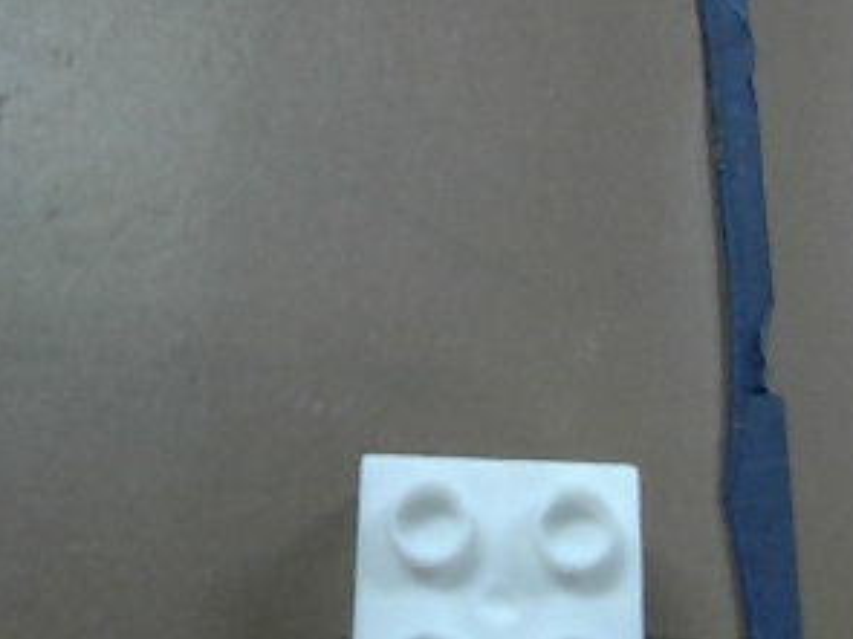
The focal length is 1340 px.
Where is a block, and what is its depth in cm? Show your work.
Location: (498, 565)
Opposite edges: (357, 603), (640, 614)
Size in pixels = √((640 − 357)² + (614 − 603)²) = 283 px
Physical size ≈ 3.0 cm
Distance = focal length × physical size / size in pixels = 1340 × 3.0 / 283 = 14.2 cm
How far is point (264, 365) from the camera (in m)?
0.180
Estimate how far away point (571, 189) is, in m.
0.191
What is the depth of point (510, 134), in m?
0.194
